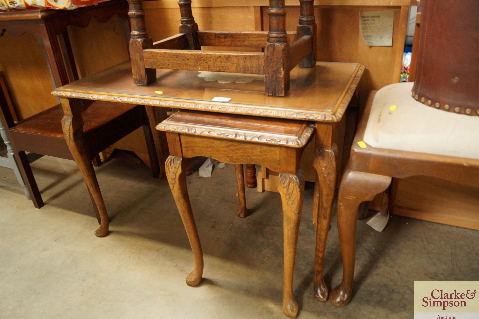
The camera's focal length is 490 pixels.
the small nesting table at x=238, y=151 depth (from camera): 117.8 centimetres
measured distance the large occasional table at x=246, y=99 to the small nesting table at x=238, y=151: 15.2 centimetres
farther from viewpoint the point at x=245, y=242 vs the point at x=474, y=173: The point at x=245, y=242
the large occasional table at x=246, y=99 z distance from camera: 125.1 centimetres
